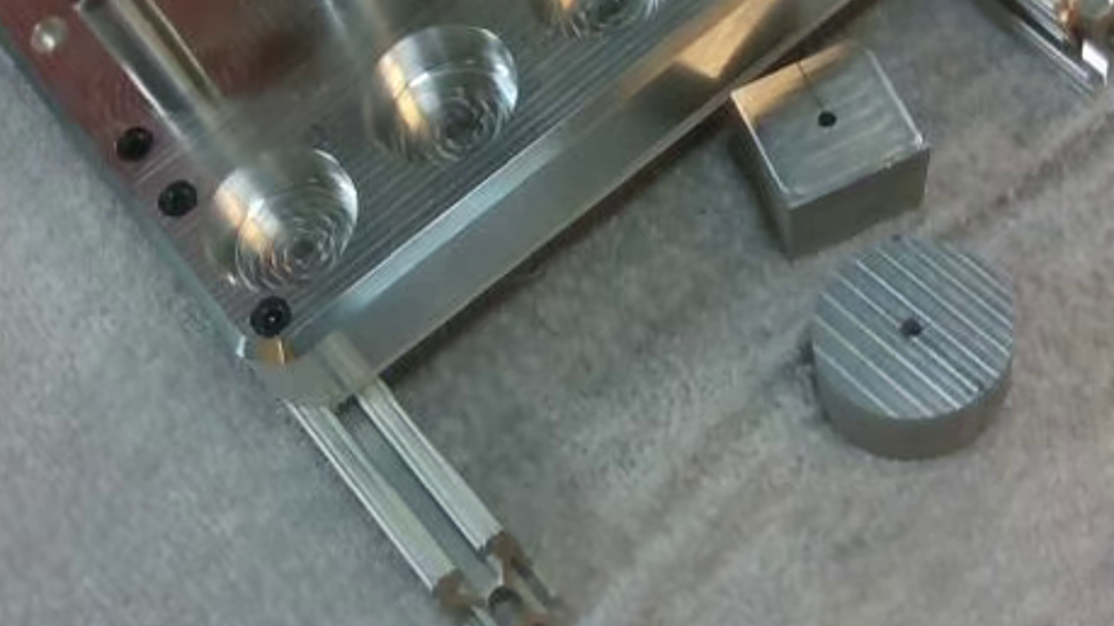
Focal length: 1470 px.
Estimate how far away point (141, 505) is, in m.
0.42
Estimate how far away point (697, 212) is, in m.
0.42
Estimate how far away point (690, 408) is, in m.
0.40
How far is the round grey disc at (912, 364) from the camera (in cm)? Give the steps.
Actual size: about 5.5 cm
Endpoints: (912, 238), (912, 457)
Size in the image = 457 - 238 = 219 px
Depth = focal length * actual size / size in the image = 1470 * 5.5 / 219 = 36.9 cm
